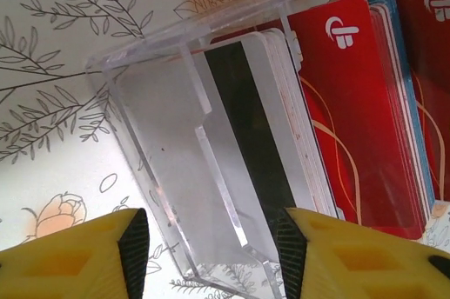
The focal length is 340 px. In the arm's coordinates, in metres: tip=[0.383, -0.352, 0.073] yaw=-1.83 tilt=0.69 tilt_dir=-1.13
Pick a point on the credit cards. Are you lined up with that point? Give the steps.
Credit cards: pixel (352, 116)
Where the gripper would land if lowered vertically: (145, 182)
Gap right in the picture ≈ 0.052 m
Gap up in the picture ≈ 0.027 m
Picture right, in the arm's axes = (cos(yaw), sin(yaw)) = (cos(-1.83), sin(-1.83)) = (-0.256, -0.967)
Picture up, in the arm's axes = (-sin(yaw), cos(yaw)) = (0.967, -0.256)
Move = gap right · picture right + gap up · picture up = 0.052 · (-0.256, -0.967) + 0.027 · (0.967, -0.256) = (0.013, -0.057) m
Goal = tip + move = (0.383, -0.352) + (0.013, -0.057) = (0.396, -0.409) m
Distance to move = √(0.013² + (-0.057)²) = 0.058 m
Lined up (within 0.02 m)? 0.058 ≥ 0.02, so no
